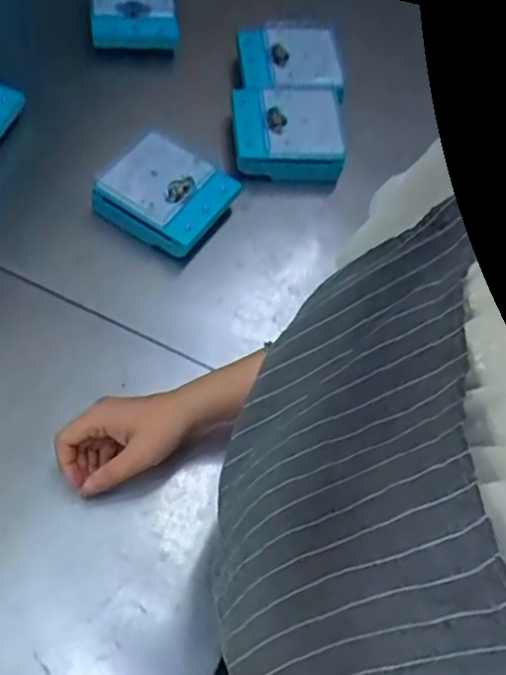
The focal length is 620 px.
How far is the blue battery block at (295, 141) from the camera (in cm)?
65.7
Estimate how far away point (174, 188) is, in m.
0.59
